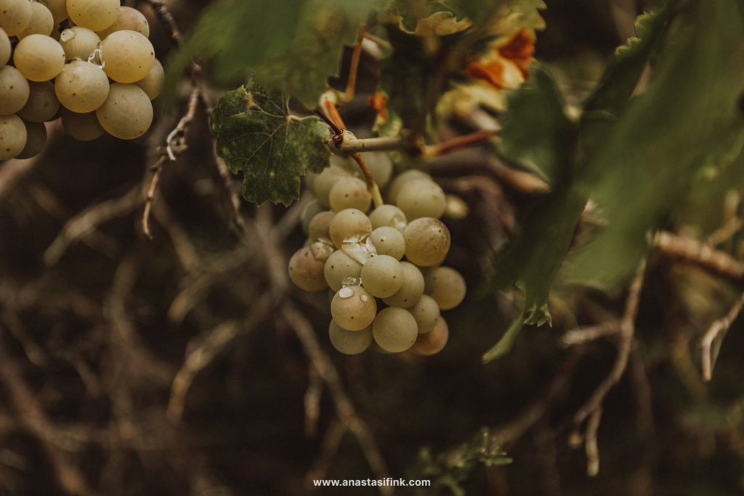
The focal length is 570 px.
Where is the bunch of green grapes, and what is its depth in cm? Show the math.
Position in the image: (378, 258)
Opposite edges: (343, 157), (408, 349)
Size in pixels = √((408 − 343)² + (349 − 157)²) = 203 px
True size ≈ 6.6 cm
Distance from the camera = focal length × true size / size in pixels = 570 × 6.6 / 203 = 18.5 cm
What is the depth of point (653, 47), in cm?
18.1
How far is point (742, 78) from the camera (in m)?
0.145
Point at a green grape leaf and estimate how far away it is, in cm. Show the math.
Position in the image: (268, 142)
Opposite edges: (226, 94), (299, 197)
Size in pixels = √((299 − 226)² + (197 − 94)²) = 126 px
True size ≈ 4.0 cm
Distance from the camera = focal length × true size / size in pixels = 570 × 4.0 / 126 = 18.1 cm
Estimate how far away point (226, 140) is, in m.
0.181
